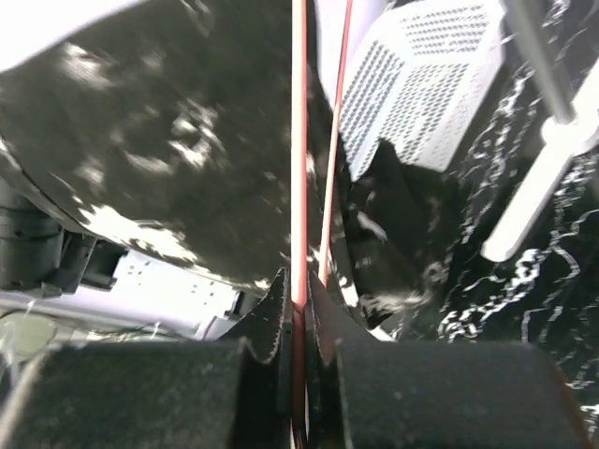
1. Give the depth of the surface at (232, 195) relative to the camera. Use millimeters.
Estimated at 239 millimeters.
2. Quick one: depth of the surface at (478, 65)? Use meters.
The camera is 0.486 meters from the surface at (478, 65).
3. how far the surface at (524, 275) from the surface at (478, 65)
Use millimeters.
The distance is about 282 millimeters.
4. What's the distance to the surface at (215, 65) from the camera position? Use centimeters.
Looks like 21.6 centimeters.
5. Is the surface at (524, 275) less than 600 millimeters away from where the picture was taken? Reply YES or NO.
YES
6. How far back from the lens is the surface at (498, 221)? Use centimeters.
It's roughly 49.2 centimeters from the lens.
